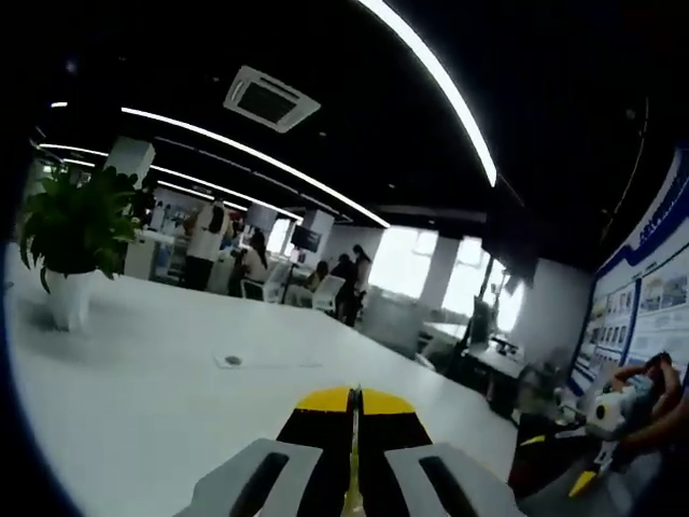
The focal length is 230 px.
1. Need depth of pixel (223, 450) from the camera. Use m. Use a full sentence.
Pixel (223, 450) lies at roughly 0.20 m from the camera.
2. Could you estimate how far pixel (329, 219) is from the camera? Use m. Use a full sentence.
From the lens, pixel (329, 219) is about 6.29 m away.
3. Next: depth of pixel (546, 336) minus depth of pixel (379, 358). Use m. Use a full sentence.
The difference in camera distance, pixel (546, 336) minus pixel (379, 358), is 2.23 m.
4. what is distance between pixel (546, 336) and pixel (297, 229)
Use m. Use a full sentence.
Measured in 3D, the distance from pixel (546, 336) to pixel (297, 229) is 4.85 m.
5. From pixel (329, 219), how far is pixel (223, 450)? Use m. Use a full sentence.
In the real scene, pixel (329, 219) and pixel (223, 450) are separated by 6.44 m, point to point.
